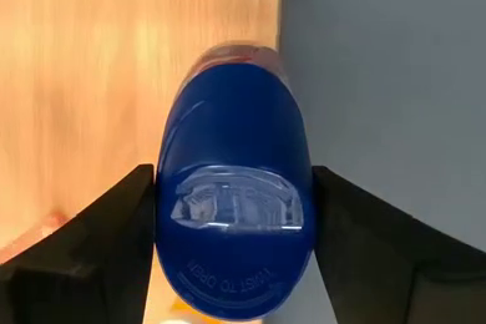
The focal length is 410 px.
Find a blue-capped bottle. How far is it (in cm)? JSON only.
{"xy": [234, 182], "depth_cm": 8.7}
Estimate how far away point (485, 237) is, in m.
0.216
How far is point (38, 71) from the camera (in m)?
0.232
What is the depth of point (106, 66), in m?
0.217
